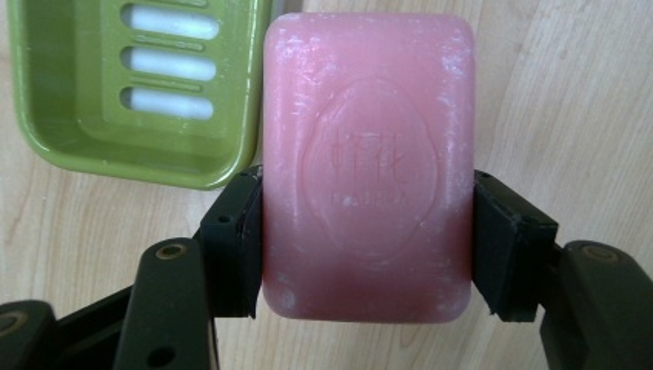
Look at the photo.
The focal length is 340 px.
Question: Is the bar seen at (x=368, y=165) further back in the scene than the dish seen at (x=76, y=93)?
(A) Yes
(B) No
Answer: (B)

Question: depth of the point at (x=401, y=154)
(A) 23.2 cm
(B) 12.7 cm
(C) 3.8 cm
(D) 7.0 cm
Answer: (D)

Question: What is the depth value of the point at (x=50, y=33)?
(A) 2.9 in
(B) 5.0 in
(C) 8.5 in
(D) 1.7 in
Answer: (B)

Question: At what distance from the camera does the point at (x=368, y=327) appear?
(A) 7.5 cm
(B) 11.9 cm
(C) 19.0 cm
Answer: (C)

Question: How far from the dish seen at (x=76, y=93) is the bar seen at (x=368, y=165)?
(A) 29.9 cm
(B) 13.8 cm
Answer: (B)

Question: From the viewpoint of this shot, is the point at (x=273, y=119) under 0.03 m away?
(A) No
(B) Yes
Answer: (A)

